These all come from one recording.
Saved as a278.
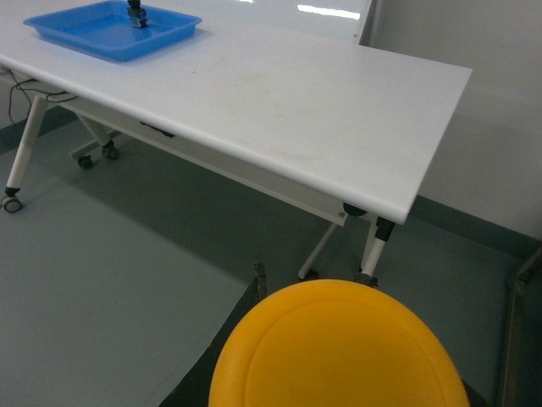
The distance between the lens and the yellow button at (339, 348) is 6.9 centimeters.
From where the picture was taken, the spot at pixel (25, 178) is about 156.5 centimeters away.
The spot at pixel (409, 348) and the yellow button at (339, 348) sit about 1.4 centimeters from each other.
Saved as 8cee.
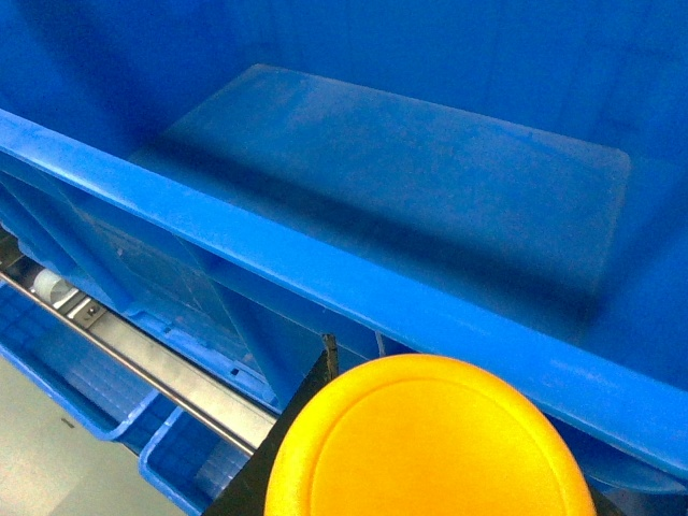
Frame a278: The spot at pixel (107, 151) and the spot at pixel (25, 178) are 38.0 centimeters apart.
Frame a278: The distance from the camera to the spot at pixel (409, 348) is 6.8 centimeters.
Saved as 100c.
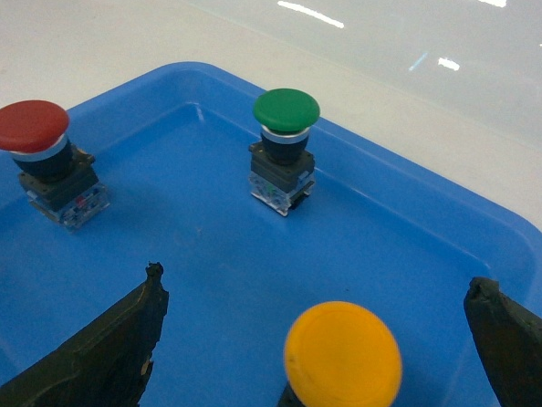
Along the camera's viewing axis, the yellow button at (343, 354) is 11.5 centimeters out.
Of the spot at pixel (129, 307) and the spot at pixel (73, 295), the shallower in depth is the spot at pixel (129, 307).
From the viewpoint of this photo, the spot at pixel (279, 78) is 37.9 centimeters away.
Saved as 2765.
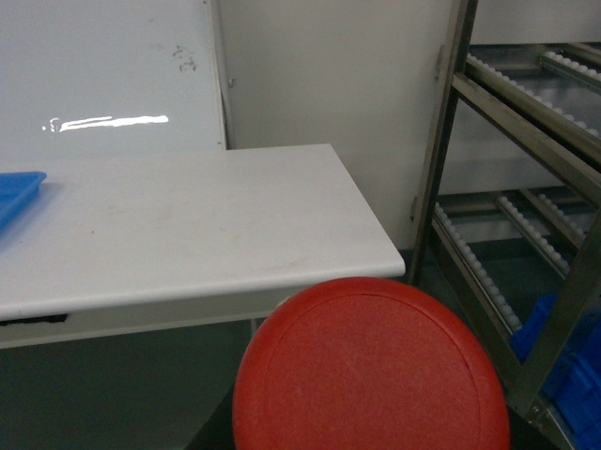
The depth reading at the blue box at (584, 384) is 75.1 centimeters.
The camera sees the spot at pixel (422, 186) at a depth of 126.8 centimeters.
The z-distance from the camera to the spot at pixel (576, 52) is 122.0 centimeters.
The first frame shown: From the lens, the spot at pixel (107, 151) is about 163.3 centimeters away.
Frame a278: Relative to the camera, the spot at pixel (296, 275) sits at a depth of 119.4 centimeters.
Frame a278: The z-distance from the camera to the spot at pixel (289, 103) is 56.3 centimeters.
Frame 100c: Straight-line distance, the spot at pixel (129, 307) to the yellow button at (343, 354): 6.9 centimeters.
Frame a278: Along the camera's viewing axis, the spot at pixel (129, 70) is 64.4 centimeters out.
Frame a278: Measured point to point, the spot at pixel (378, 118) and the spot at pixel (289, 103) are 14.8 centimeters apart.
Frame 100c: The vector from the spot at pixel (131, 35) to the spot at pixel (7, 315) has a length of 34.8 centimeters.
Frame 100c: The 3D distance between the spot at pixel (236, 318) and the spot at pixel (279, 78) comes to 26.5 centimeters.
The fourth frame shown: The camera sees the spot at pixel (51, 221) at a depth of 62.0 centimeters.
